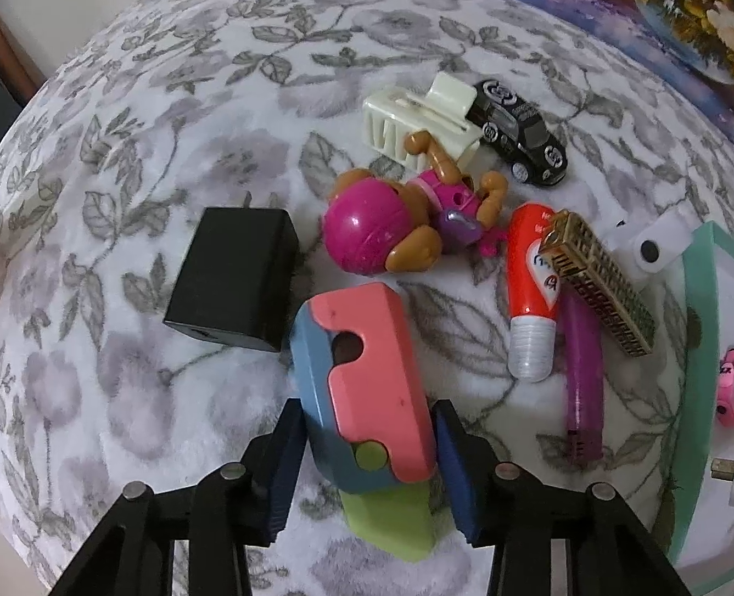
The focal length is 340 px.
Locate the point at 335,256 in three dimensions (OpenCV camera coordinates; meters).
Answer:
(-0.011, -0.015, 0.121)

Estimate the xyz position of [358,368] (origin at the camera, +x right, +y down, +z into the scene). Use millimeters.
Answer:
(-3, 23, 108)

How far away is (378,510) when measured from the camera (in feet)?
0.339

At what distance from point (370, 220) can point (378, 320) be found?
3.3cm

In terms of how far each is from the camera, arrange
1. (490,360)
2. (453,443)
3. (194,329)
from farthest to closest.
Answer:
(490,360) → (194,329) → (453,443)

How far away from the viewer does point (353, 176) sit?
12.4 centimetres

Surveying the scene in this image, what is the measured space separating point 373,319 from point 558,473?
108 millimetres

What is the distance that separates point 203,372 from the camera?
0.130 meters

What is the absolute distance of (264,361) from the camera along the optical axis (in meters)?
0.132

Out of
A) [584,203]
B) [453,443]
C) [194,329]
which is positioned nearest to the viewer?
[453,443]

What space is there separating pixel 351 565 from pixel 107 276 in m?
0.187

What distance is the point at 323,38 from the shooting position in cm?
19.8

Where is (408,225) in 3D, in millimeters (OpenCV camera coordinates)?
(14, -25, 113)

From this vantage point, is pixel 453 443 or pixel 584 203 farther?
pixel 584 203

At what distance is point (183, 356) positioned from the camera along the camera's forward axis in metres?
0.132

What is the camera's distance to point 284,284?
129 millimetres

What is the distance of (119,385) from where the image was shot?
0.128 m

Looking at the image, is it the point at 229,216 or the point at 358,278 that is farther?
the point at 358,278

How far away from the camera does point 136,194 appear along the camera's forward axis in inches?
6.22

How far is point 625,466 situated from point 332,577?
0.487 ft

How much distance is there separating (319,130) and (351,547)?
20.0cm

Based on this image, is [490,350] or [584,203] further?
[584,203]
